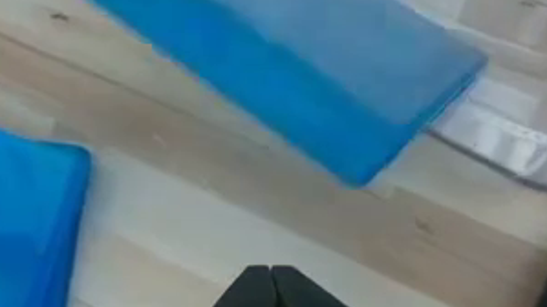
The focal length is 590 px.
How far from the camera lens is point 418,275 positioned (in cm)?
30.0

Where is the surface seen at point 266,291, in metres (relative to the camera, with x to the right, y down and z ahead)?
(-0.001, 0.021, 0.091)

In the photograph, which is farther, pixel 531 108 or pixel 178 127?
pixel 178 127

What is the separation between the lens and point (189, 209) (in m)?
0.325

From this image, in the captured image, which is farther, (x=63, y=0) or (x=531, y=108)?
(x=63, y=0)

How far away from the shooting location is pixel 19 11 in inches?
14.33

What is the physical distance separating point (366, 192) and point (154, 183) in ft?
0.380

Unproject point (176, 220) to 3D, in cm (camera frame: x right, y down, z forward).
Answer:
(-5.4, 3.7, 32.5)

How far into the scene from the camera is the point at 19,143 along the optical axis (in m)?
0.311

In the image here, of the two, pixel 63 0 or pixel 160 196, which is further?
pixel 63 0

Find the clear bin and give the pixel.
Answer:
[540, 37]

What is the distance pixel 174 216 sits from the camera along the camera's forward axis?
32.6 centimetres

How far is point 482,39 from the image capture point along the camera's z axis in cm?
31.3

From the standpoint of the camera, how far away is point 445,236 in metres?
0.301

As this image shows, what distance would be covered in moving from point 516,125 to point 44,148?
0.793 ft

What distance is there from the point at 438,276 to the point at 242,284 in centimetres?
22.3

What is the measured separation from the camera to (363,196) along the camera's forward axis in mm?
310

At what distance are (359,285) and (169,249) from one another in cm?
10.3
